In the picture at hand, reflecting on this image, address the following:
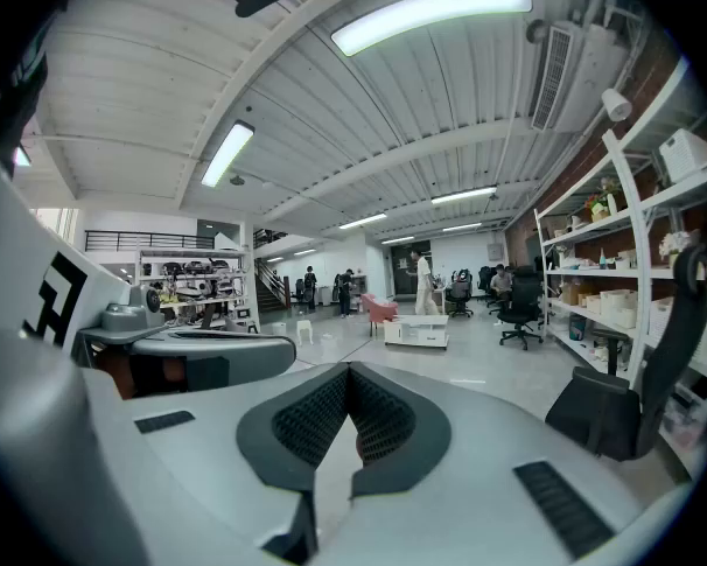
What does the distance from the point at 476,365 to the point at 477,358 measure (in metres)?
0.210

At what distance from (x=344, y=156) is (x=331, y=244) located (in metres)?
3.444

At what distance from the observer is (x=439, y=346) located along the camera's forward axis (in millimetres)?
2408

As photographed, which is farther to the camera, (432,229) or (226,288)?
(432,229)

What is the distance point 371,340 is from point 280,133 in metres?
3.537

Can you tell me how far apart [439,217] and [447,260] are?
149.1 cm

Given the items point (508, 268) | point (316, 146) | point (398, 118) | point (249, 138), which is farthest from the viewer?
point (508, 268)

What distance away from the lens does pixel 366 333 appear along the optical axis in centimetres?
374.1

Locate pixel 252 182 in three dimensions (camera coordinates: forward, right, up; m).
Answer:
(2.508, -1.719, 1.705)

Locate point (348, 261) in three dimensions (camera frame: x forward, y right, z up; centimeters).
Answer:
(541.8, -16.5, 65.2)

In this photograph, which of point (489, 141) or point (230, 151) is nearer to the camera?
point (230, 151)

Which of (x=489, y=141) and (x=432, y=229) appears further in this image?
(x=432, y=229)

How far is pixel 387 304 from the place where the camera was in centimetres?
357.1

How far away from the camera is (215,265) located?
8.633ft

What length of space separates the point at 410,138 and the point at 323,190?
159.8 cm

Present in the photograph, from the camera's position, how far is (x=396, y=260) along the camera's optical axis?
18.924ft

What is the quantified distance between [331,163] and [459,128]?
6.046 ft

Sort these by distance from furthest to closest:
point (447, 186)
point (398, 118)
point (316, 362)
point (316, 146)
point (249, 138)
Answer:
point (447, 186) > point (316, 362) > point (316, 146) > point (398, 118) > point (249, 138)

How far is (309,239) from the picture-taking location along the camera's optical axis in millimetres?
5311

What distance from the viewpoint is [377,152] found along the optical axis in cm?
217.2

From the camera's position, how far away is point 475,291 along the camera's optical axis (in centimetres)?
585.5

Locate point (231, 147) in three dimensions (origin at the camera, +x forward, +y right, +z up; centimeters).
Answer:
(125.2, -119.6, 132.5)

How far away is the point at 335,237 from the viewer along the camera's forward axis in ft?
17.788
